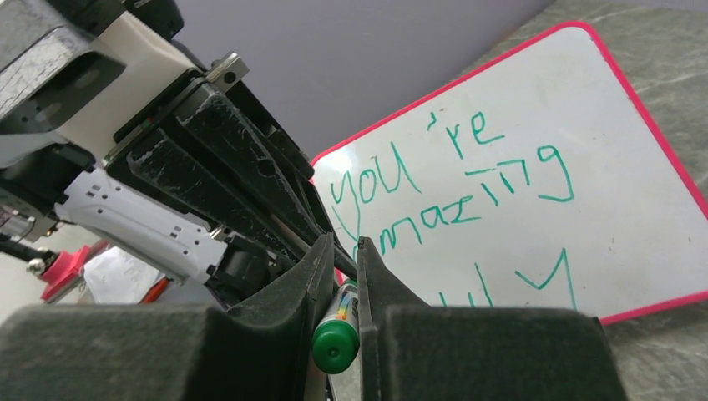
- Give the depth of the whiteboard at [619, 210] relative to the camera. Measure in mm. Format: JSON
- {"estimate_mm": 322}
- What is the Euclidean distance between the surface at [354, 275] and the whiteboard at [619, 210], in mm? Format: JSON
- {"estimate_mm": 270}
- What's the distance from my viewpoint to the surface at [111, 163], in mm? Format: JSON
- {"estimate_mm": 156}
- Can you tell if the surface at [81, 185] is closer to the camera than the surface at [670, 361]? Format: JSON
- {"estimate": false}
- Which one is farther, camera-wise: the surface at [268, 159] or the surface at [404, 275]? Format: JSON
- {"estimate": "surface at [404, 275]"}
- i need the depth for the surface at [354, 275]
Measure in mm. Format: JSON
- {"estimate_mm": 192}
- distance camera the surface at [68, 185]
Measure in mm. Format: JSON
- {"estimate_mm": 425}
